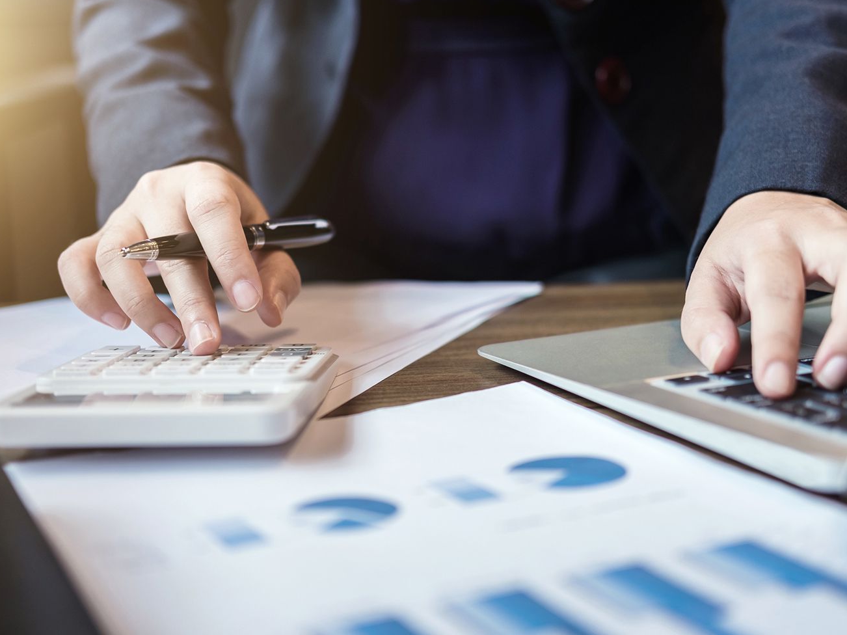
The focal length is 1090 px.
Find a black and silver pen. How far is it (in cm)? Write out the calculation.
Location: (252, 235)
Opposite edges: (120, 253), (332, 229)
Size in pixels = √((332 - 120)² + (253 - 229)²) = 213 px
Actual size ≈ 14.2 cm
Distance = focal length · actual size / size in pixels = 1090 · 14.2 / 213 = 72.7 cm
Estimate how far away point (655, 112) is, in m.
1.00
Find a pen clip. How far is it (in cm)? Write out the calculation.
Location: (298, 222)
Opposite edges: (261, 224), (328, 222)
Size in pixels = √((328 - 261)² + (224 - 222)²) = 67 px
Actual size ≈ 4.7 cm
Distance = focal length · actual size / size in pixels = 1090 · 4.7 / 67 = 76.5 cm
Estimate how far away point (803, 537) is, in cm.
40.2
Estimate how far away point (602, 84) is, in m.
0.97
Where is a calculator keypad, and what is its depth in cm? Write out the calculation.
Location: (185, 369)
Opposite edges: (39, 378), (326, 358)
Size in pixels = √((326 - 39)² + (378 - 358)²) = 288 px
Actual size ≈ 13.9 cm
Distance = focal length · actual size / size in pixels = 1090 · 13.9 / 288 = 52.6 cm
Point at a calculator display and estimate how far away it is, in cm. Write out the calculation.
Location: (141, 399)
Opposite edges: (10, 405), (272, 395)
Size in pixels = √((272 - 10)² + (405 - 395)²) = 262 px
Actual size ≈ 12.0 cm
Distance = focal length · actual size / size in pixels = 1090 · 12.0 / 262 = 49.9 cm
